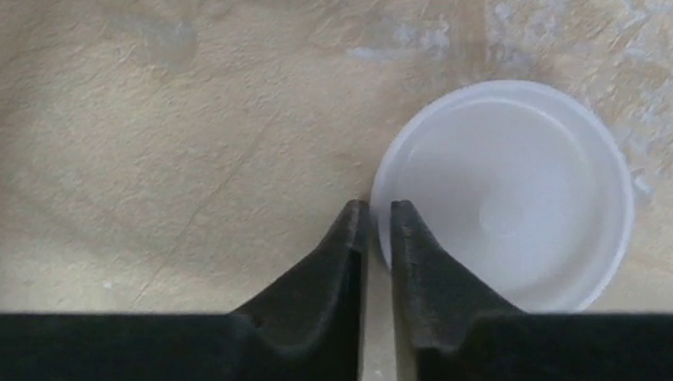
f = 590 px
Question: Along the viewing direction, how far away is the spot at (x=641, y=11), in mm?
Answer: Somewhere near 162 mm.

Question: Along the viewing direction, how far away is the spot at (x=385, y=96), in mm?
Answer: Somewhere near 153 mm.

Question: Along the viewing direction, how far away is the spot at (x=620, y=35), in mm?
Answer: Somewhere near 161 mm.

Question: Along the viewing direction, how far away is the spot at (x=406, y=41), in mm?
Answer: Somewhere near 152 mm.

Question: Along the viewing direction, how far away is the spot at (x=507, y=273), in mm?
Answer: Somewhere near 159 mm.

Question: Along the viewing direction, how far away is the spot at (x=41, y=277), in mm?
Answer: Somewhere near 145 mm.

